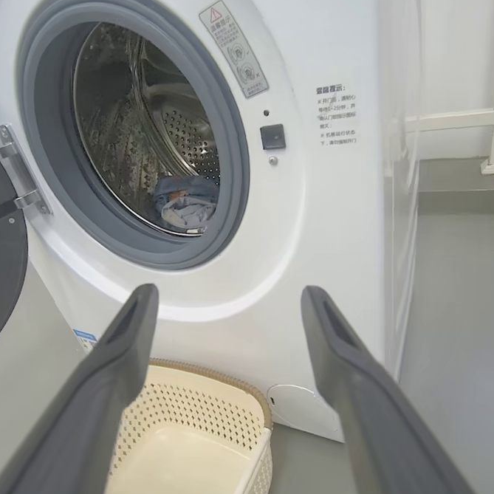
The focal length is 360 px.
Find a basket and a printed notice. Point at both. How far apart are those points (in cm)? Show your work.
Basket: at (191, 457), depth ≈ 59.9 cm
Printed notice: at (217, 20), depth ≈ 30.8 cm
Offset across the image ≈ 53.3 cm
Depth offset = 59.9 - 30.8 = 29.1 cm
Distance = sqrt(offset across the image^2 + depth offset^2) = sqrt(53.3^2 + 29.1^2) = 60.7 cm
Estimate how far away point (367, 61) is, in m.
0.260
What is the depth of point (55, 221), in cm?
58.9
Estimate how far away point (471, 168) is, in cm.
105.8
